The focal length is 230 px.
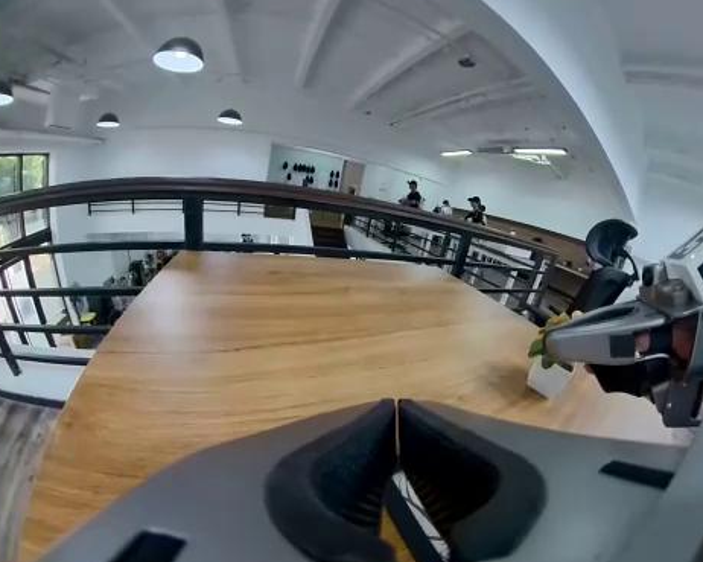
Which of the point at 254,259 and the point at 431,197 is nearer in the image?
the point at 254,259

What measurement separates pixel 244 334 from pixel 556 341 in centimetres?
40.7

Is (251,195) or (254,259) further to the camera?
(251,195)

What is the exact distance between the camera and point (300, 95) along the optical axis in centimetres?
430.7

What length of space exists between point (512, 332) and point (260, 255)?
770 millimetres

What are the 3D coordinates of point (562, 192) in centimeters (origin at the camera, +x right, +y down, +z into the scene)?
(453.5, -204.7, 361.2)

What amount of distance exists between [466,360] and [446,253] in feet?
9.527

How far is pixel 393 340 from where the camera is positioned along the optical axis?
15.84 inches

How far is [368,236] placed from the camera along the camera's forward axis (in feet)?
17.044

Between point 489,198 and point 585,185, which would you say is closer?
point 585,185

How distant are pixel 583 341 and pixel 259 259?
2.434ft

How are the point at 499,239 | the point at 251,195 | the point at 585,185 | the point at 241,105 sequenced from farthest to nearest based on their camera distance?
the point at 241,105, the point at 585,185, the point at 499,239, the point at 251,195

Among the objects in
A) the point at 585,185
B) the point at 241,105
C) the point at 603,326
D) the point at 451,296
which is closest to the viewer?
the point at 603,326

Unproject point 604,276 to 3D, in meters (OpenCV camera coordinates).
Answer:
(0.726, -0.022, 0.426)

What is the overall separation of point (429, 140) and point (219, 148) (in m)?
5.262

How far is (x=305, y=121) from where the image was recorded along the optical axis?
4850 millimetres

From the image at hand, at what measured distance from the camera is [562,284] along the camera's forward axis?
3725 mm

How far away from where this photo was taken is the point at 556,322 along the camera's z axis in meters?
0.282

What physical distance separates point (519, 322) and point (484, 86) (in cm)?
435.3

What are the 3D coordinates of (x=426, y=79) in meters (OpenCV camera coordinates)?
(1.171, -3.568, 3.161)

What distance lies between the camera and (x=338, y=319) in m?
0.446

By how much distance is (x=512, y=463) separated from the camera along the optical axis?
0.045 meters

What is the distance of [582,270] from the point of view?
333.6cm
